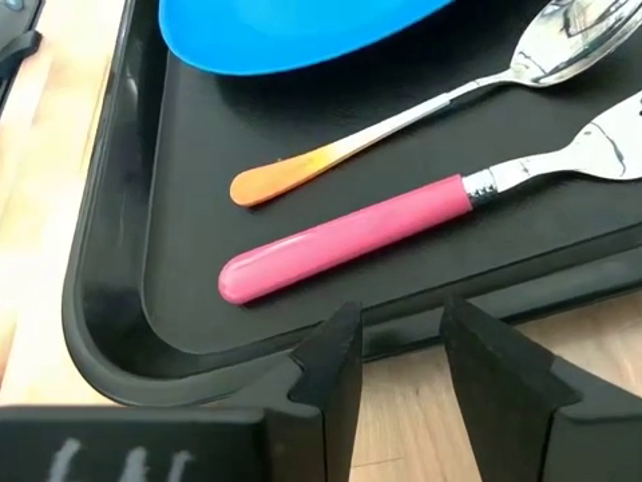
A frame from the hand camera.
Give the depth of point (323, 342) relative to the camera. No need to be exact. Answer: about 8 centimeters
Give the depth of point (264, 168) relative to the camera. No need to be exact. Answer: about 17 centimeters
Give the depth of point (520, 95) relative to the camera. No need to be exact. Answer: about 14 centimeters
